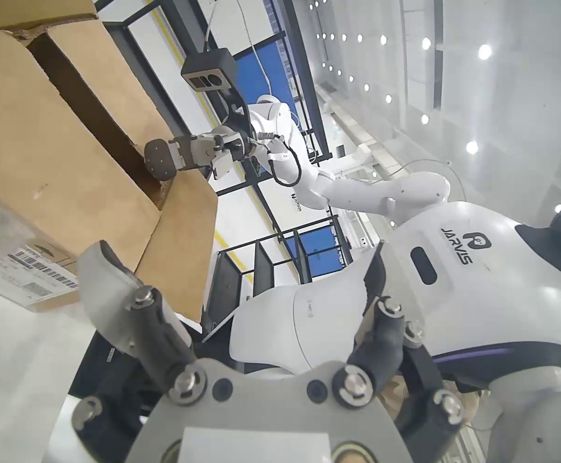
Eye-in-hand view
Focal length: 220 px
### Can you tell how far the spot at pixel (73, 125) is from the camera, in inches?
7.9 in

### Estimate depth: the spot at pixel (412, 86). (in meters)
4.522 m

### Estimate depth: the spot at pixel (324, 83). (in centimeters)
569.1 cm

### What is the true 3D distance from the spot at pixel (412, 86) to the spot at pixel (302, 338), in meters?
5.844 m

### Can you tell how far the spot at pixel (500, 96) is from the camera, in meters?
3.369 m

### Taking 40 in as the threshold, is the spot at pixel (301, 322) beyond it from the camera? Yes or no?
No

